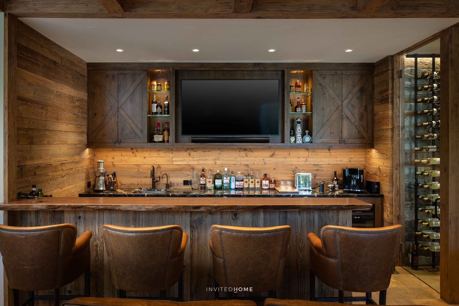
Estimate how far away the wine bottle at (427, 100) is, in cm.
334.2
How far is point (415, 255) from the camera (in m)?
3.512
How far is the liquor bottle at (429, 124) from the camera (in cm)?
327.5
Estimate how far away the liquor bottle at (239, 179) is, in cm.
421.9
